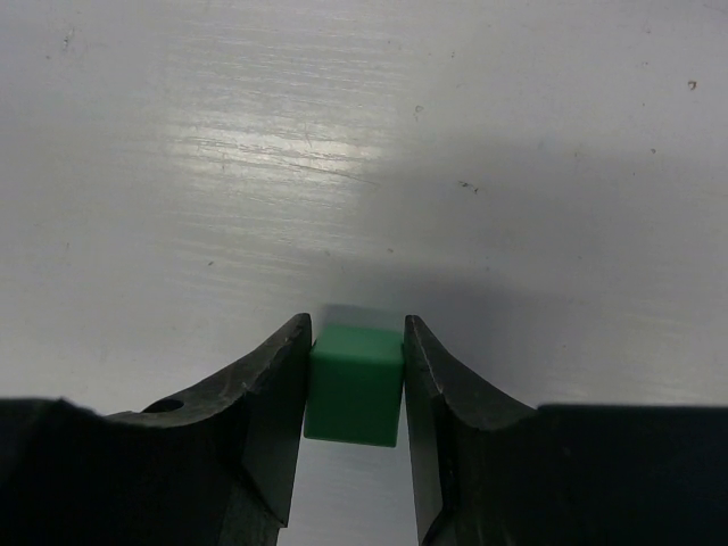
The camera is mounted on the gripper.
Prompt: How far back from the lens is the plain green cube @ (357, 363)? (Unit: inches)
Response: 5.1

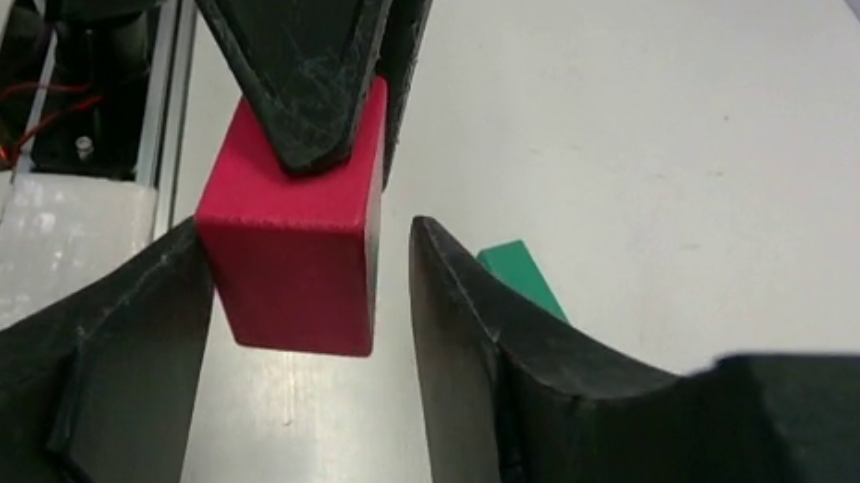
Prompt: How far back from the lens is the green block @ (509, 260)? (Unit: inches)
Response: 16.4

